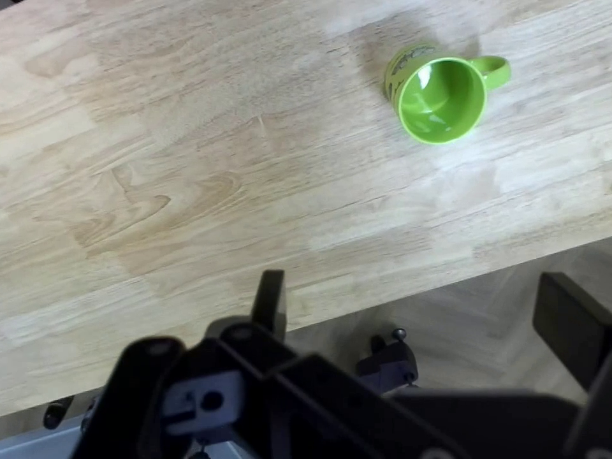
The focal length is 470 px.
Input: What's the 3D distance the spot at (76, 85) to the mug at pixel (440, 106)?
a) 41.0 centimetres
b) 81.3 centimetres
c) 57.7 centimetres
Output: a
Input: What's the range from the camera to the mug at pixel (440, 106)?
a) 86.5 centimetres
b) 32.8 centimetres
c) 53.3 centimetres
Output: c
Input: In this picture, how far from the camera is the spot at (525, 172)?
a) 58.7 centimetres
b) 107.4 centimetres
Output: a
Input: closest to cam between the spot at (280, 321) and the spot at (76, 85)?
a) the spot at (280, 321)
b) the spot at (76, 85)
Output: a
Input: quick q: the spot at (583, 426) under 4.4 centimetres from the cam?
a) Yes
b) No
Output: b
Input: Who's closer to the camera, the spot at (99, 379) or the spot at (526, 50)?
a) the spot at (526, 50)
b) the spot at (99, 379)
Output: a
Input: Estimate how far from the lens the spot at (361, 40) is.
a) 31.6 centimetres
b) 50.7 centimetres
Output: b
